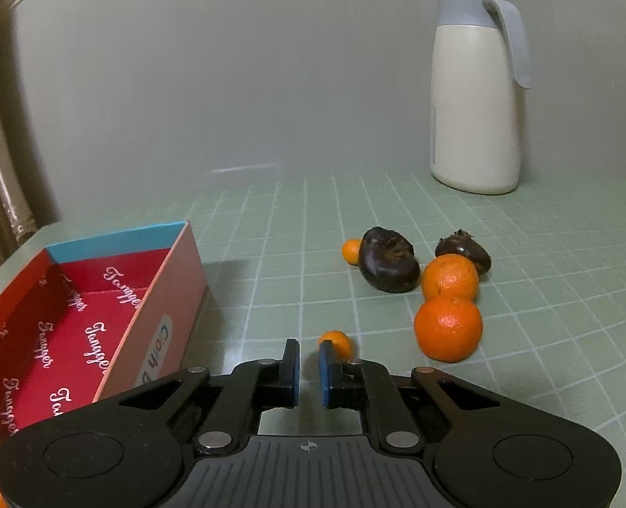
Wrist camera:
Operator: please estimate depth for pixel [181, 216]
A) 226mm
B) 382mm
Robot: B
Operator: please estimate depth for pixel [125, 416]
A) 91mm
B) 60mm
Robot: B
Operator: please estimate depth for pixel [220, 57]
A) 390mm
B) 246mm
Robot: A
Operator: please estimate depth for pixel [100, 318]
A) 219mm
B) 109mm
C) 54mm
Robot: A
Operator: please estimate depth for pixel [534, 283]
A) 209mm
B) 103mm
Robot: A
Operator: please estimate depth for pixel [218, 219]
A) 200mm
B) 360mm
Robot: B
